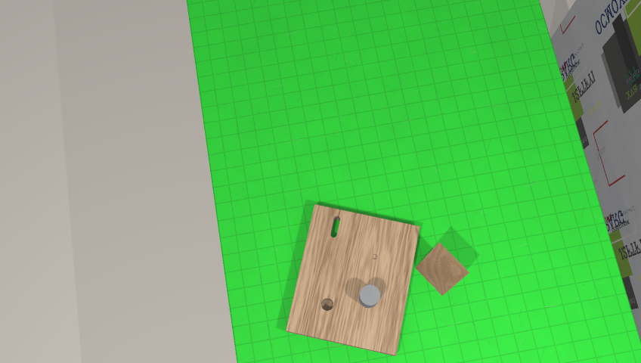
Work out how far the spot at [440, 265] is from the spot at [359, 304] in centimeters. 12 cm
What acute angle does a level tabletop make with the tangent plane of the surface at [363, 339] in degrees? 0°
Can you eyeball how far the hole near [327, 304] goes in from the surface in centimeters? 2 cm
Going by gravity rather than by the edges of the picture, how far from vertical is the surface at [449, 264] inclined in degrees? 19°
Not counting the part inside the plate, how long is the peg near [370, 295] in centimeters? 4 cm
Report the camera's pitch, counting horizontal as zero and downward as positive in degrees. 74°
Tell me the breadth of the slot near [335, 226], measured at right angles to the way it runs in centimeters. 1 cm
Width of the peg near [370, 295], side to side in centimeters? 3 cm
